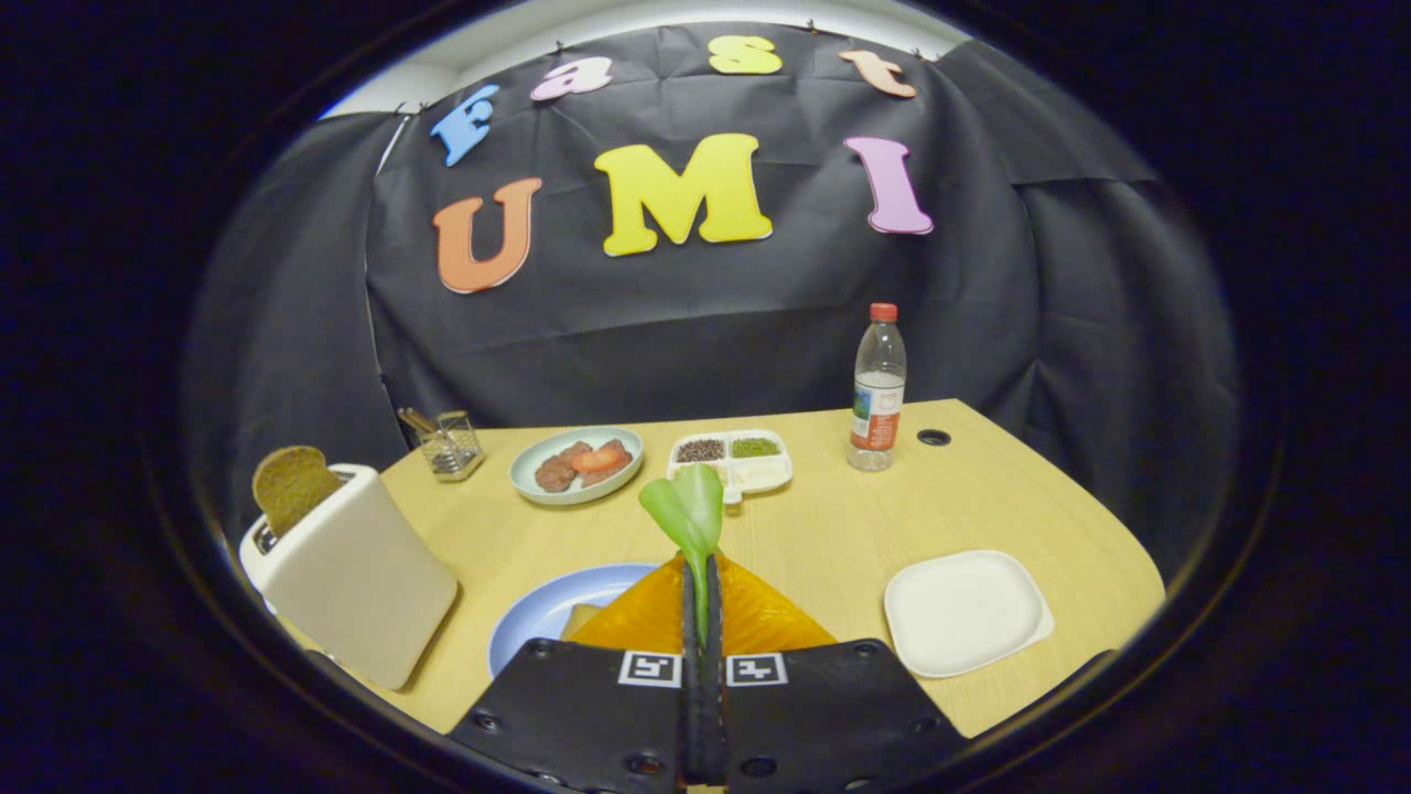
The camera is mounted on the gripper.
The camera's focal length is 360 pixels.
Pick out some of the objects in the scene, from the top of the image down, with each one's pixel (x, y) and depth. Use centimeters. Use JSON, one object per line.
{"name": "yellow foam letter", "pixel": [718, 173], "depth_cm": 59.4}
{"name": "orange foam letter", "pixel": [459, 270], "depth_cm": 62.5}
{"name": "plastic water bottle", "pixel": [880, 377], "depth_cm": 38.3}
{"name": "cooked meat piece", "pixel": [556, 473], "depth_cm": 46.0}
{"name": "white divided tray", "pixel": [739, 476], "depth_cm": 42.8}
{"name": "blue plate", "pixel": [545, 611], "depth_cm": 21.8}

